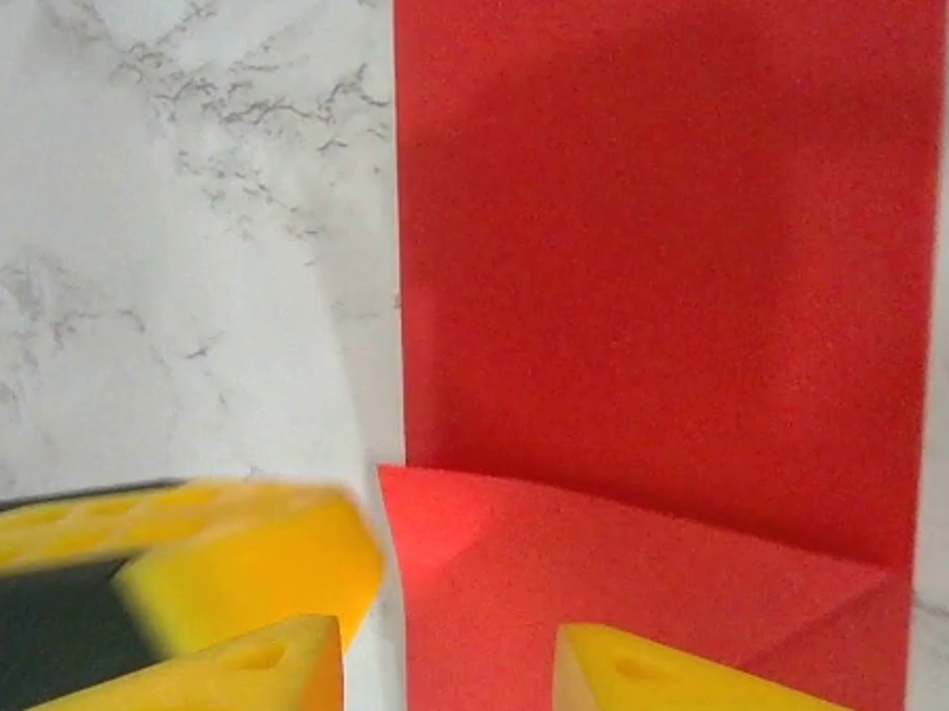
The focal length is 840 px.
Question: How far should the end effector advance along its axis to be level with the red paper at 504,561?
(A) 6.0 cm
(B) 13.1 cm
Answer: (A) 6.0 cm

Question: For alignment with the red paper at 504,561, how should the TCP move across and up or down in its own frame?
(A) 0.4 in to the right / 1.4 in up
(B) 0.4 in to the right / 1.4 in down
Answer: (B) 0.4 in to the right / 1.4 in down

